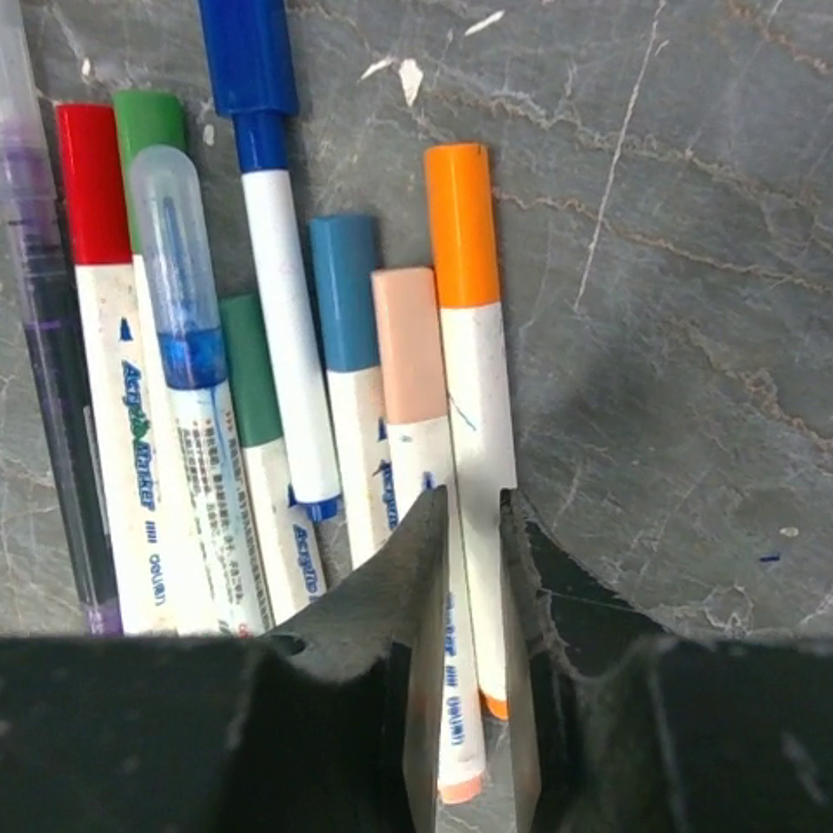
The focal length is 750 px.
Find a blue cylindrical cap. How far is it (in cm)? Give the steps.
Location: (346, 250)
Opposite edges: (341, 216), (354, 370)
Size in the image = √((354 - 341)² + (370 - 216)²) = 155 px
Physical size ≈ 3.0 cm
Depth = focal length · physical size / size in the image = 750 · 3.0 / 155 = 14.5 cm
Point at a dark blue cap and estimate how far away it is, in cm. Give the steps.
Location: (238, 70)
Opposite edges: (211, 89), (294, 76)
Size in the image = √((294 - 211)² + (89 - 76)²) = 84 px
Physical size ≈ 1.5 cm
Depth = focal length · physical size / size in the image = 750 · 1.5 / 84 = 13.4 cm
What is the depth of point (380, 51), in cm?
14.4
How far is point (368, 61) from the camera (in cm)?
14.4
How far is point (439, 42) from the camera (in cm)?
14.3
